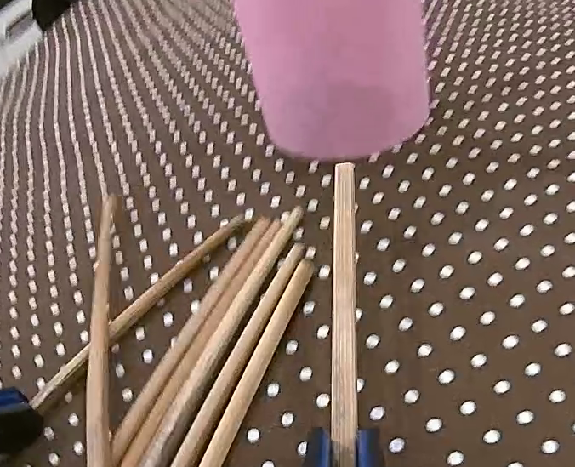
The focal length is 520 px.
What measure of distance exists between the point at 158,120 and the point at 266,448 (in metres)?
0.216

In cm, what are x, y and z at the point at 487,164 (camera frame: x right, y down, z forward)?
(8.3, -3.1, 20.9)

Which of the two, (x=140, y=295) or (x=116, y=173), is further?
(x=116, y=173)

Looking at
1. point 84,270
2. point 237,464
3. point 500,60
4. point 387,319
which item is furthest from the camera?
point 500,60

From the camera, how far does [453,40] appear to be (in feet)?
0.968

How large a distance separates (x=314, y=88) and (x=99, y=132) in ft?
0.544

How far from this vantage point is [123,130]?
307mm

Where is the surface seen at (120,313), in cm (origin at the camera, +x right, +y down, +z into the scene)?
(-6.7, 3.0, 20.1)

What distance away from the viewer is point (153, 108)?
0.315 m

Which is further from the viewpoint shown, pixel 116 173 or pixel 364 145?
pixel 116 173

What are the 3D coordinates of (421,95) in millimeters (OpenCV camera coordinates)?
(59, -63, 227)

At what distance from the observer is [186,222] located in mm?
230

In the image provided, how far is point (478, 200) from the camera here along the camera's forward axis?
196mm

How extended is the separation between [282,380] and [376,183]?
95mm

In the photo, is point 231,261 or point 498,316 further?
point 231,261

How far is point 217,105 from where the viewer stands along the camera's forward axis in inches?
11.61

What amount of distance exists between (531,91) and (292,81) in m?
0.124

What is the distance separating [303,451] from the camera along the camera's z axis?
0.144 m

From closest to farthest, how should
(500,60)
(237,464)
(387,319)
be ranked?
(237,464)
(387,319)
(500,60)

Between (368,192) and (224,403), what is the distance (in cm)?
10.4

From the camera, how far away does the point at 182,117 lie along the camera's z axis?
296mm

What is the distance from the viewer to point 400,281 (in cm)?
17.8

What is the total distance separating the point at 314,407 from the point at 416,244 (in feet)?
0.235
